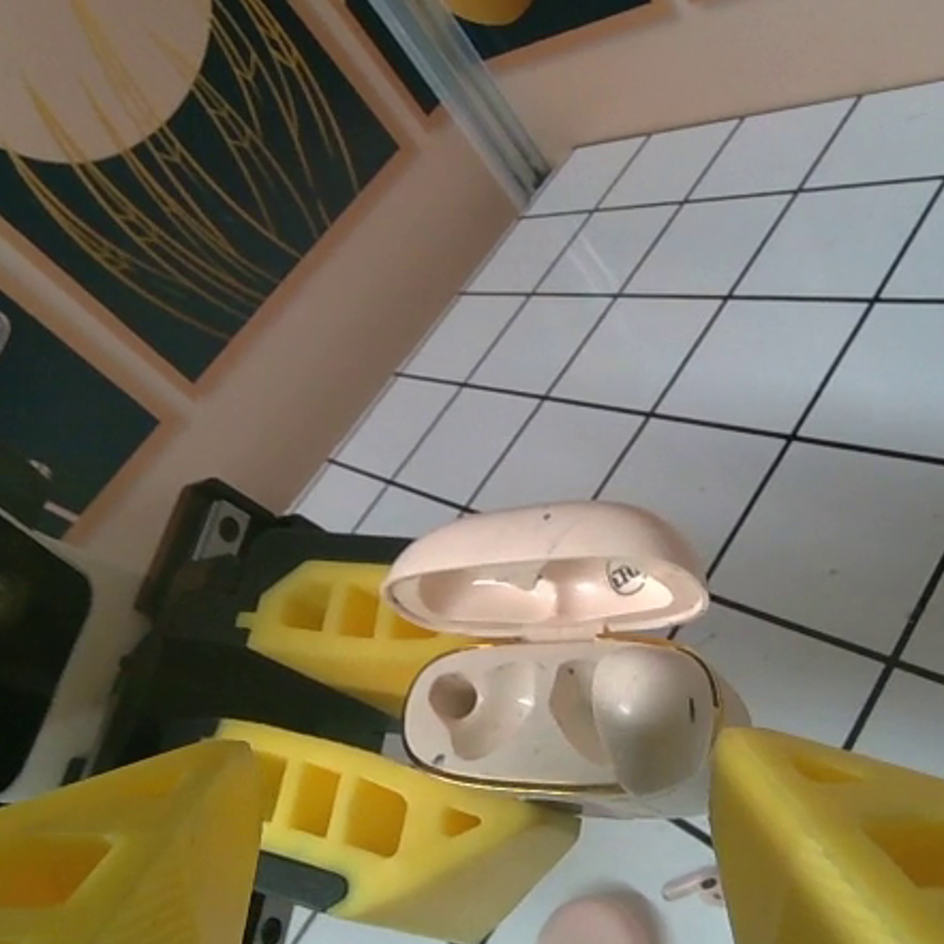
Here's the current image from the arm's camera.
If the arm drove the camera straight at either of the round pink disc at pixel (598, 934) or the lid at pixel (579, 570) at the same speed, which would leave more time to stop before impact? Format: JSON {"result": "the round pink disc"}
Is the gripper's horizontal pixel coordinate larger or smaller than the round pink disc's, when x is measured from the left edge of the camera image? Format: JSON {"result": "smaller"}
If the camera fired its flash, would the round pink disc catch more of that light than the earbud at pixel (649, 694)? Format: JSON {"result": "no"}
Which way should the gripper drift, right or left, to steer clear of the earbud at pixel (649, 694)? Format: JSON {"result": "left"}
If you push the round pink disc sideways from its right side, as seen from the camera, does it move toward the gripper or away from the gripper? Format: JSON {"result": "toward the gripper"}
